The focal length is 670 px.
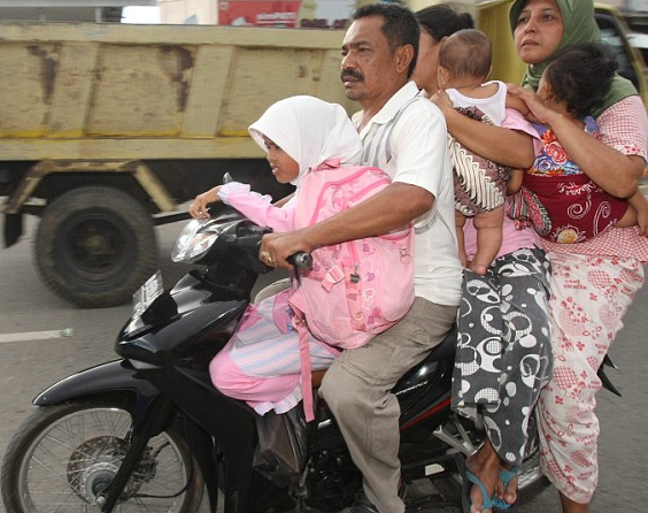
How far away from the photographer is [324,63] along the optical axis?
5.06 m

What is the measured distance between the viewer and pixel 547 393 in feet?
7.30

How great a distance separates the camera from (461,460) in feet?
7.61

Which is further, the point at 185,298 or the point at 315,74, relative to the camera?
the point at 315,74

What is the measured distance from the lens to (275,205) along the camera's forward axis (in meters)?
2.29

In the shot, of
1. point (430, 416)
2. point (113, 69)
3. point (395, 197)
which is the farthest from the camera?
point (113, 69)

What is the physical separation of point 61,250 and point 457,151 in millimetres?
3550

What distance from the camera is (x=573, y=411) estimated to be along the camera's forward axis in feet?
7.19

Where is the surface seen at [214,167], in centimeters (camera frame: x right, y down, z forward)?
(-85, -69, 522)

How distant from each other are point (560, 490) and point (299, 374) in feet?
3.40

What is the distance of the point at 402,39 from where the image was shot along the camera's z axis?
203 centimetres

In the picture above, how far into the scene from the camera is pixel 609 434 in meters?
3.26

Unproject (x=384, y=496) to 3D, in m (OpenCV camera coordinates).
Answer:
(0.19, 0.75, 2.11)

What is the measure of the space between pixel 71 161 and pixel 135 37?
96 centimetres

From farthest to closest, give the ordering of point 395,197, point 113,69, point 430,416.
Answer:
point 113,69, point 430,416, point 395,197

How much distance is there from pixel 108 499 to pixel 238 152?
3305 mm

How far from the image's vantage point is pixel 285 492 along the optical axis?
7.15 ft

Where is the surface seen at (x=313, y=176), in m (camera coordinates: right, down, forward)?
(-0.03, -0.23, 1.96)

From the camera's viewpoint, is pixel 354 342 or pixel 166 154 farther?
pixel 166 154

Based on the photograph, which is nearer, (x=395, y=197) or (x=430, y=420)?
(x=395, y=197)

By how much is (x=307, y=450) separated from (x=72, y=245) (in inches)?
131

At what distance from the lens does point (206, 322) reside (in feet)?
6.68

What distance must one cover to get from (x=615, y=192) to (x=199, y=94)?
11.3 ft
